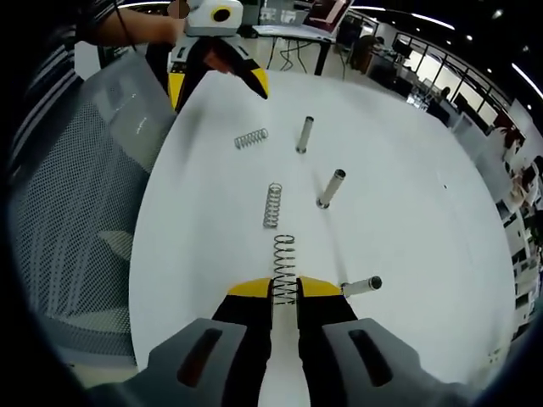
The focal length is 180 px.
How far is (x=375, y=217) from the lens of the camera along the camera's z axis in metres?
0.215

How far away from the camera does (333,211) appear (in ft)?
0.693

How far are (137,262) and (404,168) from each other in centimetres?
44.7

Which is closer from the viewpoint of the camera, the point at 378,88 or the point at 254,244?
the point at 254,244

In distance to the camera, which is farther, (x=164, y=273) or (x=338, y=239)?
(x=338, y=239)

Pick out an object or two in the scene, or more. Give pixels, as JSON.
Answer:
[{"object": "spring", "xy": [284, 265]}]

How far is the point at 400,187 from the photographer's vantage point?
0.256 metres

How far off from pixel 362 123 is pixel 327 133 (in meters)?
0.130

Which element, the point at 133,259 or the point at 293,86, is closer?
the point at 133,259

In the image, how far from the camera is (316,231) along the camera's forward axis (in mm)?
194

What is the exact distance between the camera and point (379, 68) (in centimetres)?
319.0

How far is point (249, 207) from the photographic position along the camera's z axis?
0.654 ft

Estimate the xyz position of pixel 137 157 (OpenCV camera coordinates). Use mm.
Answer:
(-220, -67, 208)

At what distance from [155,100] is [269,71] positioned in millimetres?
386

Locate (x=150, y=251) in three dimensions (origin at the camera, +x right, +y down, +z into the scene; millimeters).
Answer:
(-139, 55, 152)

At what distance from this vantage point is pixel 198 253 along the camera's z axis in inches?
6.39

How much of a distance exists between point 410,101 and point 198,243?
5.306 metres

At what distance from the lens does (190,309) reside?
0.130 meters
